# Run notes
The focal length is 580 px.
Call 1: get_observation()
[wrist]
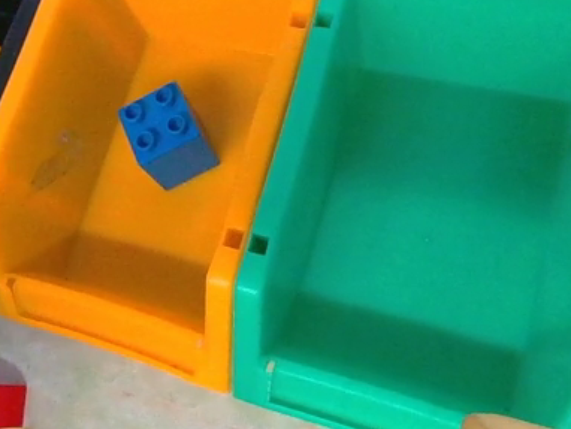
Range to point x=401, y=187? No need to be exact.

278 millimetres

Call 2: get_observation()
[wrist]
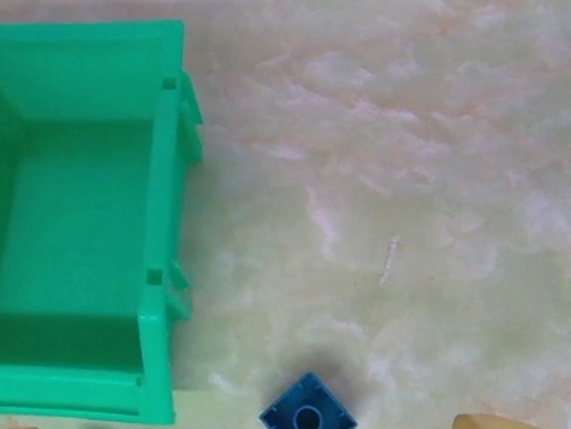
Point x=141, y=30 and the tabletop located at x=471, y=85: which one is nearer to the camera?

Point x=141, y=30

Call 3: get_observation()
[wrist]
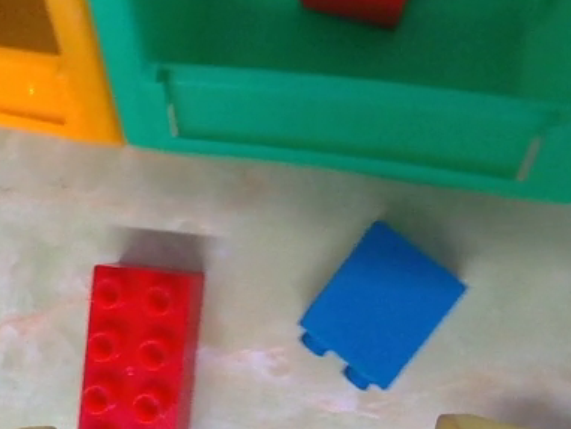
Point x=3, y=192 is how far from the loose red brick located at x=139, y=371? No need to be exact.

85 millimetres

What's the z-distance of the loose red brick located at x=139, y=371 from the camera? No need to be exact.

173 millimetres

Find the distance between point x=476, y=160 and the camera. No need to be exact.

148 millimetres

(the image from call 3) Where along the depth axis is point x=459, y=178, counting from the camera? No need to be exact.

152 millimetres

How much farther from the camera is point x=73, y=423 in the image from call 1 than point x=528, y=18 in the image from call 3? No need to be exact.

99 millimetres

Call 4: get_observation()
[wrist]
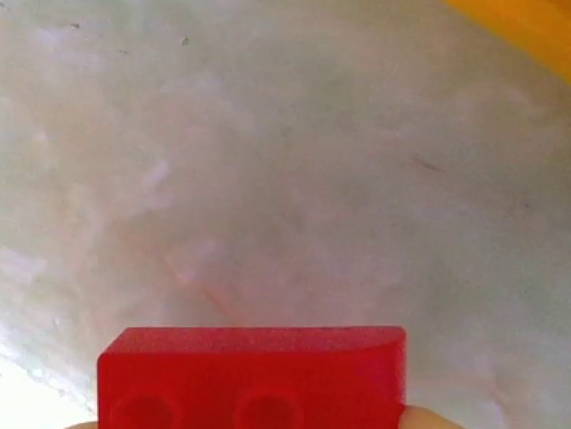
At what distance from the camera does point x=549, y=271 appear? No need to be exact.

129 millimetres

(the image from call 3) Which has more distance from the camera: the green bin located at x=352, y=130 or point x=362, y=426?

Point x=362, y=426

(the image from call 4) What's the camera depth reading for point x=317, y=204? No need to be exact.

125 millimetres

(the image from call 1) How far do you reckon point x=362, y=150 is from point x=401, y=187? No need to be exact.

26 millimetres

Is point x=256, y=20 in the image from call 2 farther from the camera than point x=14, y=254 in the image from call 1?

Yes

